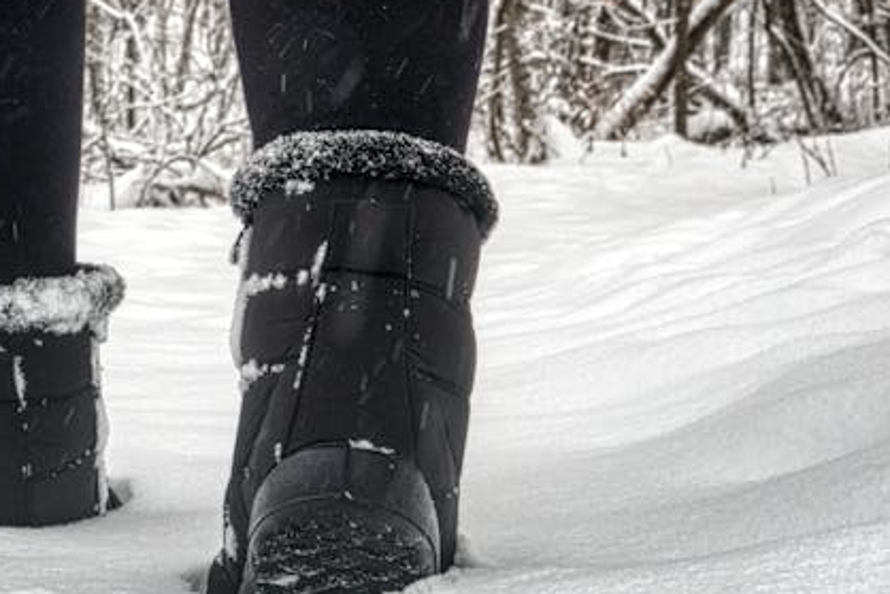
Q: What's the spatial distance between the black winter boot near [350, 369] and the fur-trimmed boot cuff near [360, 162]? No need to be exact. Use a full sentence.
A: The vector from the black winter boot near [350, 369] to the fur-trimmed boot cuff near [360, 162] has a length of 113 millimeters.
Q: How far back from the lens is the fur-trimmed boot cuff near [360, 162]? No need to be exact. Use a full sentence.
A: The fur-trimmed boot cuff near [360, 162] has a depth from the camera of 953 millimeters.
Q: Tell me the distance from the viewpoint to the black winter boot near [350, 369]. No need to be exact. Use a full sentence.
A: In camera coordinates, the black winter boot near [350, 369] has a depth of 936 millimeters.
